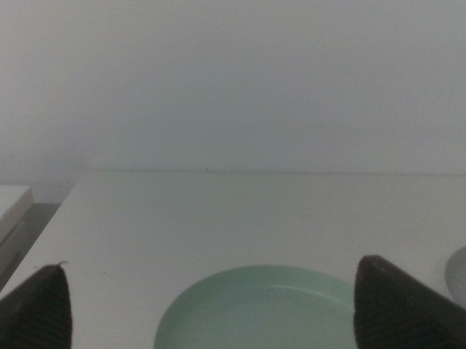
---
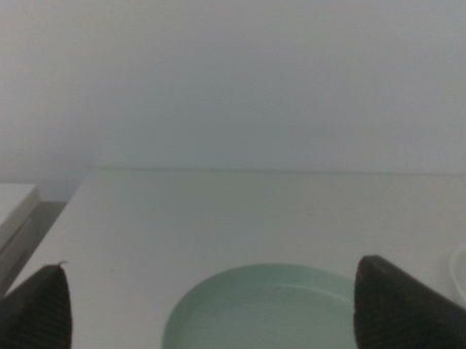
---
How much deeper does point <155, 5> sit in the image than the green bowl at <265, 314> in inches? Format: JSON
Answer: {"answer_in": 6.6}
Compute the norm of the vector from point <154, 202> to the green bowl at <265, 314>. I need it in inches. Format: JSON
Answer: {"answer_in": 8.9}
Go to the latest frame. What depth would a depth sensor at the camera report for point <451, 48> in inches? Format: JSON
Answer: {"answer_in": 23.0}
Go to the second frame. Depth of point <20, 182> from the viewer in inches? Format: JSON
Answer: {"answer_in": 25.9}
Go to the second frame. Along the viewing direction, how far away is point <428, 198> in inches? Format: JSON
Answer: {"answer_in": 23.4}
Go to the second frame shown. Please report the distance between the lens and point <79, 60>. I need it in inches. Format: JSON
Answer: {"answer_in": 23.0}
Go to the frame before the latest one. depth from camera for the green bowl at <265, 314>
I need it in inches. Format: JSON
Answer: {"answer_in": 15.2}
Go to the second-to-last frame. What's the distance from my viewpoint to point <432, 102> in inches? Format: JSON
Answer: {"answer_in": 24.1}
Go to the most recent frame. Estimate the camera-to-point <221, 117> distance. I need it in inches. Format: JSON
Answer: {"answer_in": 24.3}
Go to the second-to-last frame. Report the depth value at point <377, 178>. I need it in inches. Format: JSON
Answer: {"answer_in": 25.2}
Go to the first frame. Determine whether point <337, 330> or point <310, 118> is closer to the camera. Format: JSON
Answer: {"answer": "point <337, 330>"}
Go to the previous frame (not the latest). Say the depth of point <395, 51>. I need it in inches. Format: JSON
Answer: {"answer_in": 23.0}
